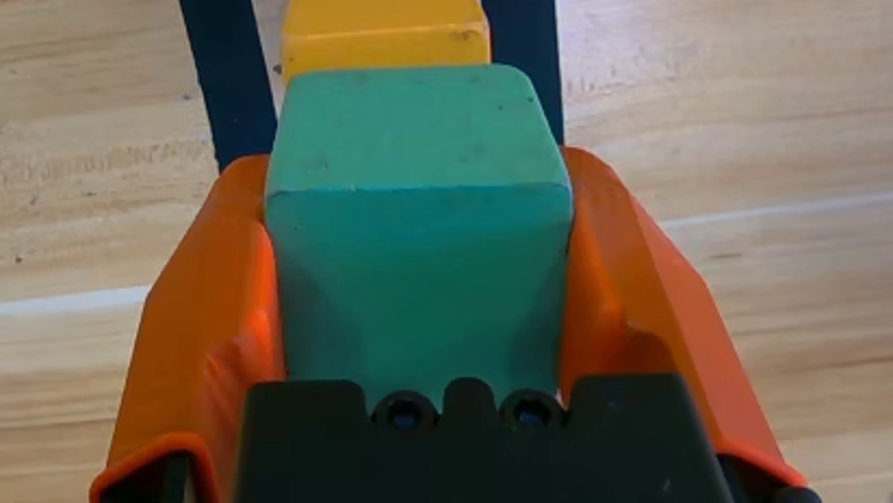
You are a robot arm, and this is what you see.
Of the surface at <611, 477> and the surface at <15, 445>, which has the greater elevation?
The surface at <611, 477>
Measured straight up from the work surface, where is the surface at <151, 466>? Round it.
6 inches
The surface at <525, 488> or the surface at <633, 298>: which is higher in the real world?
The surface at <525, 488>
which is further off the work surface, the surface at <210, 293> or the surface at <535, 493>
The surface at <535, 493>
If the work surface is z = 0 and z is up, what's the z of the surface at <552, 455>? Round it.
7 inches
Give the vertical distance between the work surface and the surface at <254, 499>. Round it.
7 inches
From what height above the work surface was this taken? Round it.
9 inches
